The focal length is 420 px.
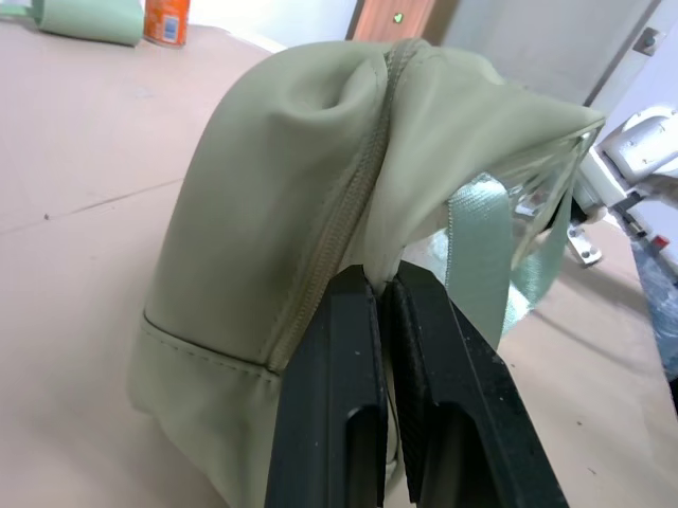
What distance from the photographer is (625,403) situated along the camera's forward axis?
0.913ft

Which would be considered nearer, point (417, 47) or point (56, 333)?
point (417, 47)

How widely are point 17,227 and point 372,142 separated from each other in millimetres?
215

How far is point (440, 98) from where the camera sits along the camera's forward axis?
0.333 feet

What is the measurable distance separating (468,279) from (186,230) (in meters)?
0.077

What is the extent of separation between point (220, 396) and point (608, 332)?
1.159 ft

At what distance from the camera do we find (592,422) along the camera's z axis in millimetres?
250

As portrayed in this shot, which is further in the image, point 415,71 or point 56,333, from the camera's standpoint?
point 56,333

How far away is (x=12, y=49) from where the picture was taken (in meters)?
0.398

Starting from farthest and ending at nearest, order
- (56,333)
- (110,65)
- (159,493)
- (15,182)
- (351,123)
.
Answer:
(110,65)
(15,182)
(56,333)
(159,493)
(351,123)

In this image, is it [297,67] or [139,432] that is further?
[139,432]

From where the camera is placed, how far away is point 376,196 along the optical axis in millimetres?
92

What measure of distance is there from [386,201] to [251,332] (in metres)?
0.049

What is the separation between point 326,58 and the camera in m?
0.103

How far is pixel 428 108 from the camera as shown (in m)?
0.100

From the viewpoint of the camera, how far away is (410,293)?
0.248ft

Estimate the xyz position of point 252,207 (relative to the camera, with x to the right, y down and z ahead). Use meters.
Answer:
(-0.021, -0.011, 0.100)

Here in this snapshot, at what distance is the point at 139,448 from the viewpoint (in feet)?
0.486

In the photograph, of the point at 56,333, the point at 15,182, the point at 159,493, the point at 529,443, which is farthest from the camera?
the point at 15,182

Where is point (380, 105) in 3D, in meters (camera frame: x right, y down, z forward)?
(0.009, -0.036, 0.100)

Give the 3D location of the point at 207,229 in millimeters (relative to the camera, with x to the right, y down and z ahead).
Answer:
(-33, -7, 103)

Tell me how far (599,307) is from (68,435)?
1.346ft

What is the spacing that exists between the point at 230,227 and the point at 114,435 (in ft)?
0.340
